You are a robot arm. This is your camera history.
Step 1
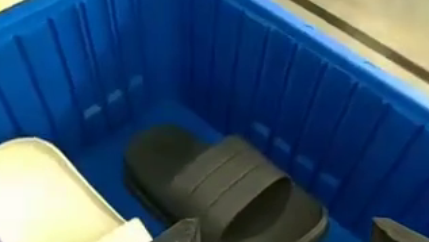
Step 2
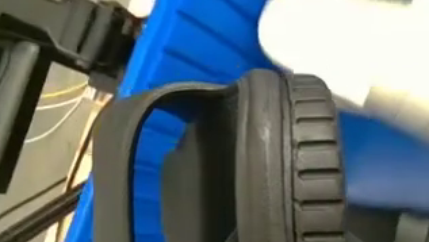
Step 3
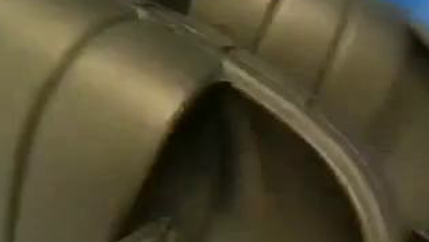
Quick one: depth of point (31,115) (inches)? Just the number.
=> 4
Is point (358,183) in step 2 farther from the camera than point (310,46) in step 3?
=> Yes.
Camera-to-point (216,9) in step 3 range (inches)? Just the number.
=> 6
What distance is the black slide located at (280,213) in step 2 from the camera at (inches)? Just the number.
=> 3
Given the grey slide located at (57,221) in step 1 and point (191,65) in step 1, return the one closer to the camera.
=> grey slide located at (57,221) in step 1
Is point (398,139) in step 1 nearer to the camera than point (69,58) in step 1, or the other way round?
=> point (398,139) in step 1
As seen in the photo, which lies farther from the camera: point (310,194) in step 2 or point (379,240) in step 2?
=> point (379,240) in step 2
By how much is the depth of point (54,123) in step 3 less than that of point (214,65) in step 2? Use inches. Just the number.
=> 11
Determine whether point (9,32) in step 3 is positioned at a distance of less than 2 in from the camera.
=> No.
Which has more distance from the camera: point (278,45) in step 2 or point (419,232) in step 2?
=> point (278,45) in step 2
